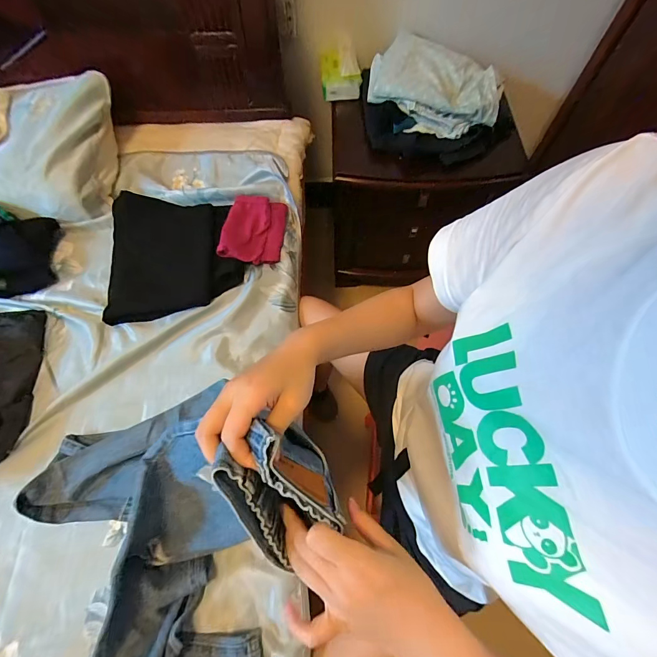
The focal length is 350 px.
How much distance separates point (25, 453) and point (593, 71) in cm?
149.5

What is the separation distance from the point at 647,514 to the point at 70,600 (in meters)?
0.732

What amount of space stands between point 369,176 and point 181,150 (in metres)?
0.487

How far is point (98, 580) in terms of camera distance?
54.1 cm

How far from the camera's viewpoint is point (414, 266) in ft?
3.890

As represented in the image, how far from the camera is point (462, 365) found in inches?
11.39

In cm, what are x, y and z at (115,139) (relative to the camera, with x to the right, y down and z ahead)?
(-52.0, -46.0, 84.9)

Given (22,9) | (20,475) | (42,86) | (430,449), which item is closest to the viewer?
(430,449)

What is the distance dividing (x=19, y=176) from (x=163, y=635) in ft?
2.900

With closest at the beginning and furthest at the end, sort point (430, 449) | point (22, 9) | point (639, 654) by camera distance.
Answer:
point (639, 654)
point (430, 449)
point (22, 9)

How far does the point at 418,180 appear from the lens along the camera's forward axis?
867 mm

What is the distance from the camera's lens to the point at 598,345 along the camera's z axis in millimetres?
206

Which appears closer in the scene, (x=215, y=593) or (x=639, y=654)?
(x=639, y=654)

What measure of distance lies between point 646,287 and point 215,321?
64.2cm

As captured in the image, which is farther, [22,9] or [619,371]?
[22,9]

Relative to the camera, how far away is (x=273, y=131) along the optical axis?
2.996 ft

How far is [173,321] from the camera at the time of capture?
69.2cm

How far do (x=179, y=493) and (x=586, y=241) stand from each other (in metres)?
0.563

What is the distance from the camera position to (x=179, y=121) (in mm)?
929

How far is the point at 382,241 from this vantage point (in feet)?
3.737

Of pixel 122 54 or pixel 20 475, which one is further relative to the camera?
pixel 122 54

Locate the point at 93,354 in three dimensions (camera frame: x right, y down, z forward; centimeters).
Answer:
(-45.9, 5.0, 67.9)

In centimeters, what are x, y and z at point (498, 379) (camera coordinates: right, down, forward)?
(12.6, 3.8, 25.8)
